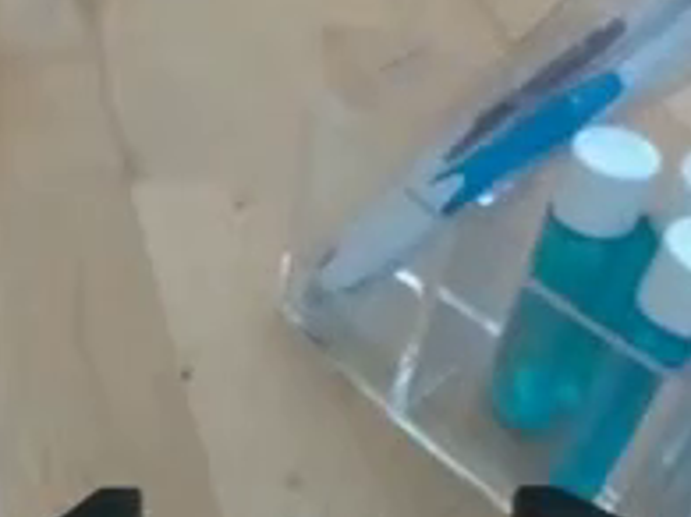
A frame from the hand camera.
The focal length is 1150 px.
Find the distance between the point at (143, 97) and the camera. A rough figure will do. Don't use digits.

forty-five centimetres

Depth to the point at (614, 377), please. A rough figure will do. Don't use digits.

thirty centimetres

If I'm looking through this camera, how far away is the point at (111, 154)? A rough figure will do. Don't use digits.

forty-two centimetres

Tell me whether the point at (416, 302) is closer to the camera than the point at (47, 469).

no

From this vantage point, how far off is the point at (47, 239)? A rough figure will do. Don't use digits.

thirty-eight centimetres

